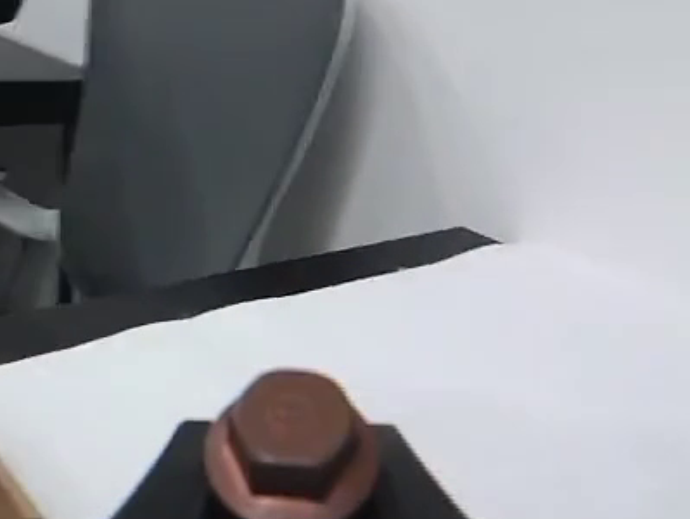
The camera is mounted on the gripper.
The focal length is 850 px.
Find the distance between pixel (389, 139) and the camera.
94.6 cm
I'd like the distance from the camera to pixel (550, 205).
81.2 cm
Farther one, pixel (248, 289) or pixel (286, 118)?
pixel (286, 118)
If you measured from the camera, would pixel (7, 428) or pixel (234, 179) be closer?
pixel (7, 428)
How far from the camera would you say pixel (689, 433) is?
53.4 cm
